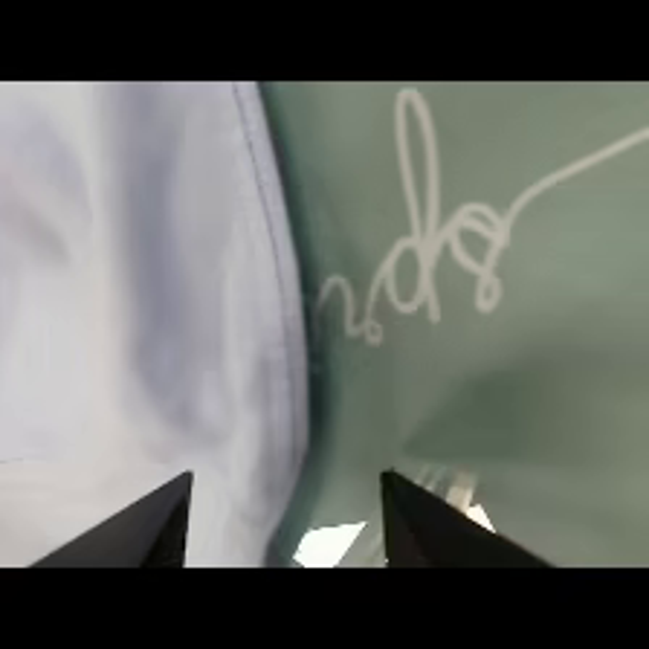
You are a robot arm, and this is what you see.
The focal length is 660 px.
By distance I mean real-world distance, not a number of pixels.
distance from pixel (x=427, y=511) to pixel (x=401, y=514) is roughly 12 millimetres
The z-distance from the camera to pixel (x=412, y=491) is 178 millimetres.
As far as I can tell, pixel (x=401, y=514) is 171 millimetres from the camera.
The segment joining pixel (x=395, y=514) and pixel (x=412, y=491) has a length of 8 millimetres.
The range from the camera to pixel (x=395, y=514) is 174 millimetres.
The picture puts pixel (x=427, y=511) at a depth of 160 millimetres.
